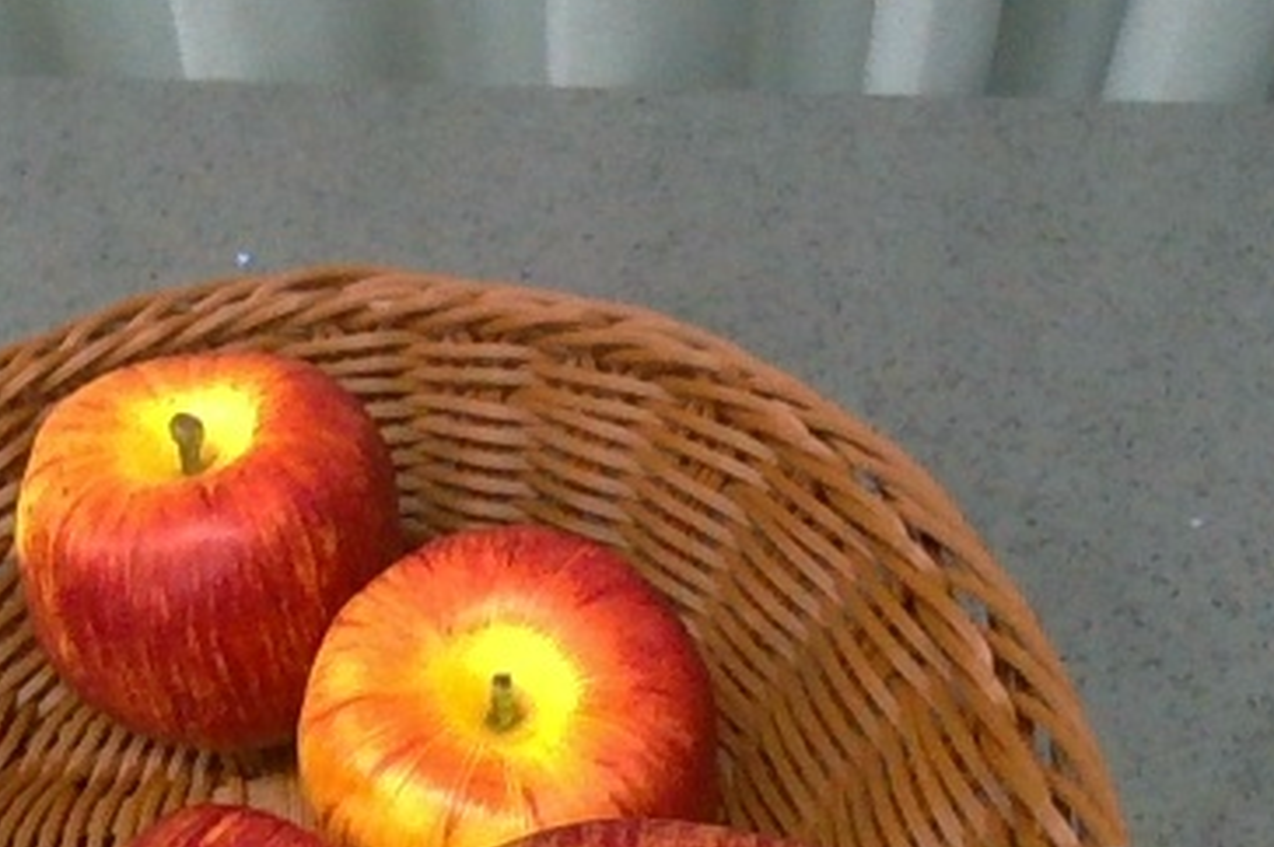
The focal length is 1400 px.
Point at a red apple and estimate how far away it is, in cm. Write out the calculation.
Location: (509, 687)
Edge pixels: (298, 730), (697, 652)
Apparent size = sqrt((697 - 298)^2 + (730 - 652)^2) = 407 px
True size ≈ 6.1 cm
Depth = focal length * true size / apparent size = 1400 * 6.1 / 407 = 21.0 cm
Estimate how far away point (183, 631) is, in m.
0.226
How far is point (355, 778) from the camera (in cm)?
20.1
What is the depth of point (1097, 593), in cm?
31.4
